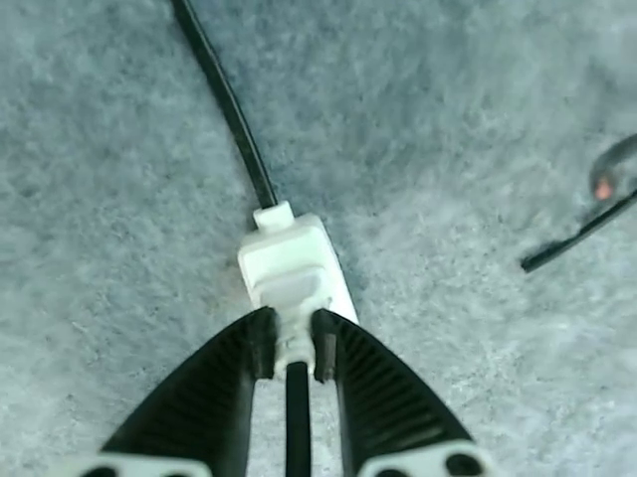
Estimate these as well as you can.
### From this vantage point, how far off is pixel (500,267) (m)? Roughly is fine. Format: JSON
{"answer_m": 0.14}

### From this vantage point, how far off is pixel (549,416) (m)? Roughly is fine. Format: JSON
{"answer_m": 0.16}

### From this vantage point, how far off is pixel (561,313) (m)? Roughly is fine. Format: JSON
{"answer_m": 0.14}

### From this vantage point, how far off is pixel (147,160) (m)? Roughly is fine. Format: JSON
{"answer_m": 0.12}

